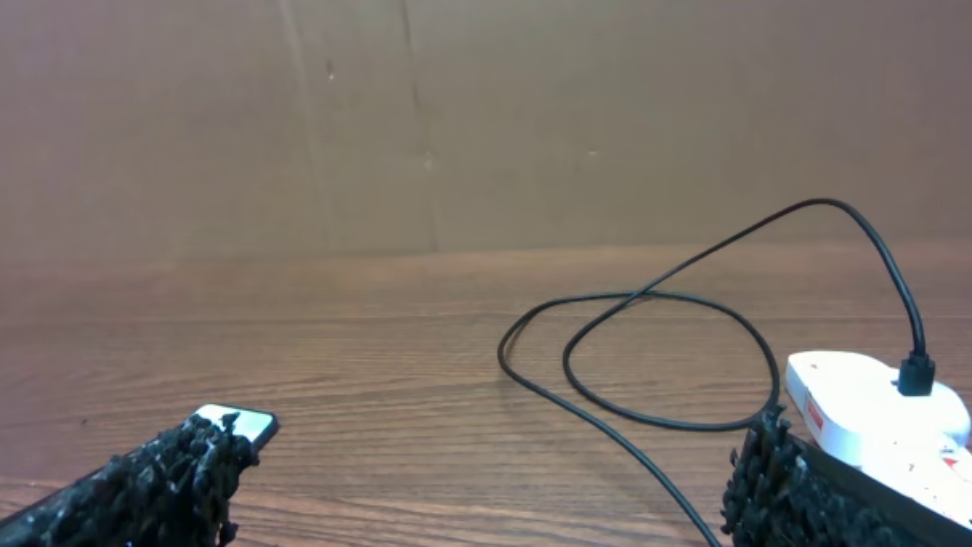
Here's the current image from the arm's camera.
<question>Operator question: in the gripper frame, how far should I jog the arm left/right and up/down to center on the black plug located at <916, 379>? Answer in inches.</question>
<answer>8.7 in to the right, then 3.8 in down</answer>
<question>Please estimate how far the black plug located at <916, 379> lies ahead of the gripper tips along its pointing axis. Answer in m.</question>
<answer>0.146 m</answer>
